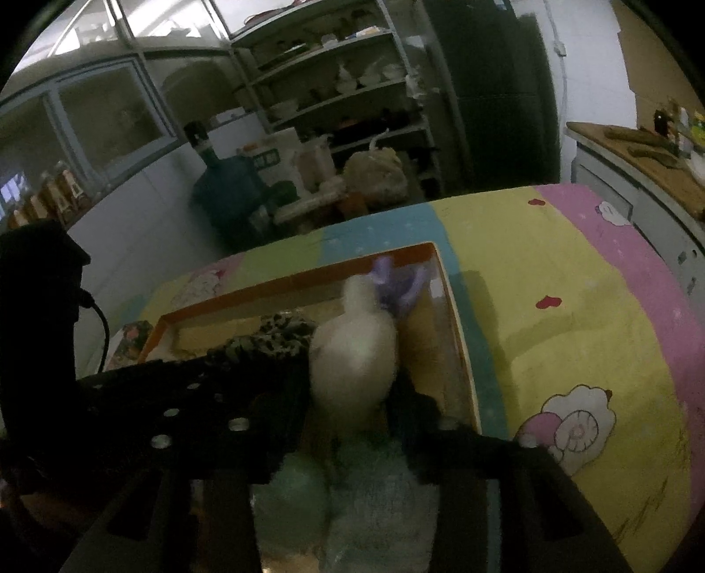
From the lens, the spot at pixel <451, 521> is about 0.04 m away.
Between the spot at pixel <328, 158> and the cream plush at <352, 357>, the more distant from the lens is the spot at pixel <328, 158>.
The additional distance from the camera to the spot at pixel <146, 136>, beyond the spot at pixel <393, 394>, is 0.64 m.
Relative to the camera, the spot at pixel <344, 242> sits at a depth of 0.29 m.
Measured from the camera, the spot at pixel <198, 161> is 0.91 m away.
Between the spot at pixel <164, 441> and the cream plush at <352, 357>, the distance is 0.08 m.
